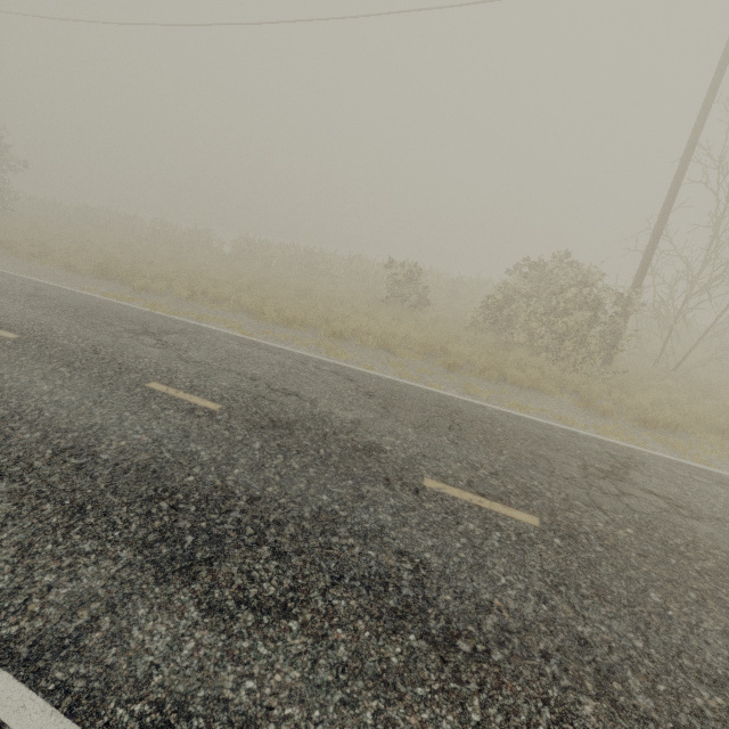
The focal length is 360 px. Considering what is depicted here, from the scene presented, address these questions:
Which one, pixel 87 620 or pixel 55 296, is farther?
pixel 55 296

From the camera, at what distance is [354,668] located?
9.37 ft

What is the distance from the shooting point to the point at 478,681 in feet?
9.47

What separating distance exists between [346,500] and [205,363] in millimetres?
4703

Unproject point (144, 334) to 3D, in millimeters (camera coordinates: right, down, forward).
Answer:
(-5244, -718, 8672)

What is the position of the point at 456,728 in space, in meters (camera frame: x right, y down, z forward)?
(0.65, 2.60, 2.60)

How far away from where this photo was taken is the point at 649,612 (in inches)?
144

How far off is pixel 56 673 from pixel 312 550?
6.71ft

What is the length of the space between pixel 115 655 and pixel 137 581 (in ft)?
1.93

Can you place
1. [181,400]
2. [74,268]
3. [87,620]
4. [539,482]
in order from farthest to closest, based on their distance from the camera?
[74,268], [181,400], [539,482], [87,620]

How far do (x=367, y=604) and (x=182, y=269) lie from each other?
17.3 meters

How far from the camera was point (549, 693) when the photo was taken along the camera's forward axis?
113 inches

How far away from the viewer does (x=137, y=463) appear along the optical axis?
15.0ft

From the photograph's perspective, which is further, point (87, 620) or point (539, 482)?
point (539, 482)

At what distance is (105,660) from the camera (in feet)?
8.83

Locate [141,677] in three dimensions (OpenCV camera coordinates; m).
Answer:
(-1.61, 2.26, 2.63)

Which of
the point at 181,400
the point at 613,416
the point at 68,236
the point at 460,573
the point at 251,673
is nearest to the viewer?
the point at 251,673

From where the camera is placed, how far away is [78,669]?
8.61 feet

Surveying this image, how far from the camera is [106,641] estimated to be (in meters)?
2.79

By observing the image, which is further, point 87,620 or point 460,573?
point 460,573

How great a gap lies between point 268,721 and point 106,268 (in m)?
16.1

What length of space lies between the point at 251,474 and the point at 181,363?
12.6 feet
